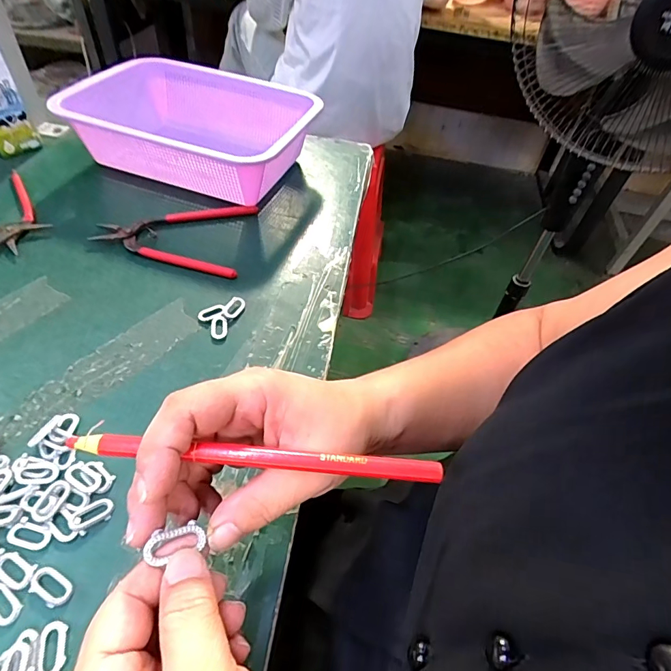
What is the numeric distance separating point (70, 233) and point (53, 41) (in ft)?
4.92

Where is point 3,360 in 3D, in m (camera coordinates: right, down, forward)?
(-0.260, 0.019, 0.338)

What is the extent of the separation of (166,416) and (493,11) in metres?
1.51

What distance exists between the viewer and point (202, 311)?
0.38 m

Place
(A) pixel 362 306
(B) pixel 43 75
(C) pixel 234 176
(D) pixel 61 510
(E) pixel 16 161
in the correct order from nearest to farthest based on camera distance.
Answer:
(D) pixel 61 510
(C) pixel 234 176
(E) pixel 16 161
(A) pixel 362 306
(B) pixel 43 75

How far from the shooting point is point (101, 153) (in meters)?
0.49

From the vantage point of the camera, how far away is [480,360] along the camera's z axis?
302 millimetres

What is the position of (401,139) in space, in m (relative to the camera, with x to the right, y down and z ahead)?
(0.313, -0.933, 2.061)

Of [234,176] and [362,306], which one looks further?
[362,306]

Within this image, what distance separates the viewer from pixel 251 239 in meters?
0.46

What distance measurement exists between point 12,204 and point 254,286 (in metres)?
0.28

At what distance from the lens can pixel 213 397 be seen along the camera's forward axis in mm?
187

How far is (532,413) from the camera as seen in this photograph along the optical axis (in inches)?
8.03

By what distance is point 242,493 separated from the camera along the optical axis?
19.4cm

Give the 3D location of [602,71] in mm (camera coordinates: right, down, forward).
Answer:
(365, -362, 593)

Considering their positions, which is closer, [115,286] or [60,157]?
[115,286]

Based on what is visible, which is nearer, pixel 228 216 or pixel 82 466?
pixel 82 466

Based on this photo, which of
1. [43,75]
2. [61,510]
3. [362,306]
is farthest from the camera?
[43,75]

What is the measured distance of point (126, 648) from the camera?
15.4 centimetres

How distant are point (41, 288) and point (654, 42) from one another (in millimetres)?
716

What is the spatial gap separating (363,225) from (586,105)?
71.0cm

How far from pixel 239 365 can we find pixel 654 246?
1911 mm

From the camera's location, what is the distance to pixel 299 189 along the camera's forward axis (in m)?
0.53
